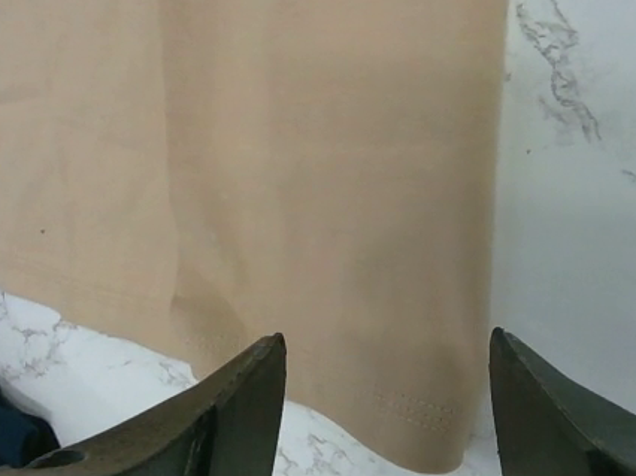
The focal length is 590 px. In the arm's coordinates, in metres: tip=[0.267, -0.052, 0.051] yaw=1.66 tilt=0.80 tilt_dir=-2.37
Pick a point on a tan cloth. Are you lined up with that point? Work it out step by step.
Tan cloth: pixel (202, 133)
Where the gripper would land if it went straight down: (458, 302)
Offset right in the picture ≈ -0.106 m
Offset up in the picture ≈ 0.050 m
Picture right, in the arm's axes = (cos(yaw), sin(yaw)) = (cos(1.66), sin(1.66)) = (-0.089, 0.996)
Picture up, in the arm's axes = (-sin(yaw), cos(yaw)) = (-0.996, -0.089)
Move = offset right × picture right + offset up × picture up = -0.106 × (-0.089, 0.996) + 0.050 × (-0.996, -0.089) = (-0.040, -0.110) m
New position = tip + move = (0.267, -0.052) + (-0.040, -0.110) = (0.227, -0.162) m
Length of the move = √((-0.040)² + (-0.110)²) = 0.117 m
Lined up (within 0.02 m)? 0.117 ≥ 0.02, so no
